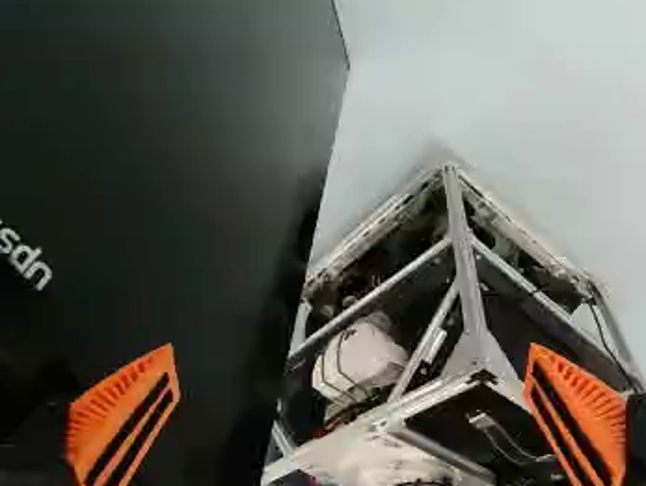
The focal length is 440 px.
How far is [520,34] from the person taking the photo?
75.2 centimetres

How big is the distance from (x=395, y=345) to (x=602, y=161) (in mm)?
577

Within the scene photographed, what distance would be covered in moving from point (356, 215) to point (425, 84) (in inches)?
13.01

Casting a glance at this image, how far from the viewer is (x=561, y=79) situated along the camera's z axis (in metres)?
0.787

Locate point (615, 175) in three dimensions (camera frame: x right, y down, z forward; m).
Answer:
(0.605, -0.138, 0.892)

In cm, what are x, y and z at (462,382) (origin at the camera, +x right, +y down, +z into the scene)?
(16.2, 16.2, 50.1)

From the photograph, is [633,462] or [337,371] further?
[337,371]

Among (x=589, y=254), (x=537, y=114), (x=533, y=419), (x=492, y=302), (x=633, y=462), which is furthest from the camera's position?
(x=589, y=254)

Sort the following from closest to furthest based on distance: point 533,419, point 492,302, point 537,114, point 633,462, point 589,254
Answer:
1. point 633,462
2. point 533,419
3. point 492,302
4. point 537,114
5. point 589,254

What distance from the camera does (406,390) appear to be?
1.913 feet

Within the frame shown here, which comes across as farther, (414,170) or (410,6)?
(414,170)

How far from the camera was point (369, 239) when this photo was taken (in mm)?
1012

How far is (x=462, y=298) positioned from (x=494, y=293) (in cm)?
17.1

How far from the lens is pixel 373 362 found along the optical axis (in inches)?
27.70

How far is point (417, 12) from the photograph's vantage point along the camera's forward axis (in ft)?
2.467

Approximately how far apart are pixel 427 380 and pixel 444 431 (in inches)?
4.13

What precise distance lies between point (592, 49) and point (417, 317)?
55.2 centimetres

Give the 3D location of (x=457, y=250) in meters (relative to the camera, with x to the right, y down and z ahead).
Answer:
(0.200, 0.012, 0.652)

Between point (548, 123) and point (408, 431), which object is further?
point (548, 123)

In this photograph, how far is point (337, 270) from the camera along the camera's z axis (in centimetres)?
107.7

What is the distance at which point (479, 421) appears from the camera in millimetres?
590

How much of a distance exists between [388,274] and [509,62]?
472 millimetres

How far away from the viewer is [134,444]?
15.3cm
